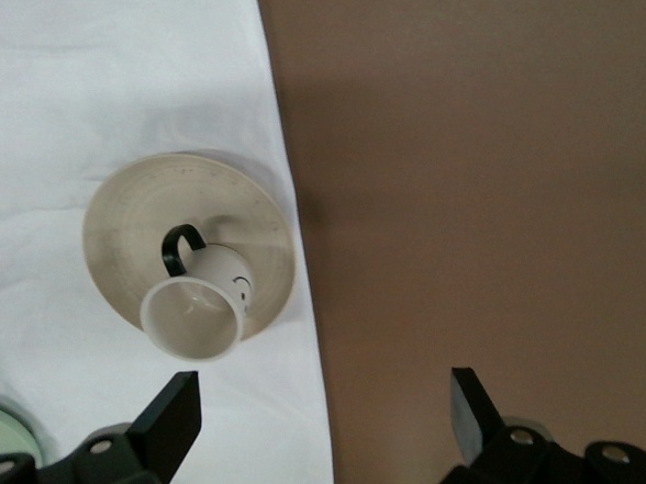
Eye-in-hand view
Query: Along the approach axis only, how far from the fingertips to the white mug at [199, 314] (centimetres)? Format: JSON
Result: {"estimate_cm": 31.6}
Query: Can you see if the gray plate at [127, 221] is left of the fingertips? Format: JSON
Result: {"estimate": true}
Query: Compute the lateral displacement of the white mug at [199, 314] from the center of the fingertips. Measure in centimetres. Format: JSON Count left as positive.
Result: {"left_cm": 16.4}
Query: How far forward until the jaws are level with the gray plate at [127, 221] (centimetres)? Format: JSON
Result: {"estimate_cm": 29.9}
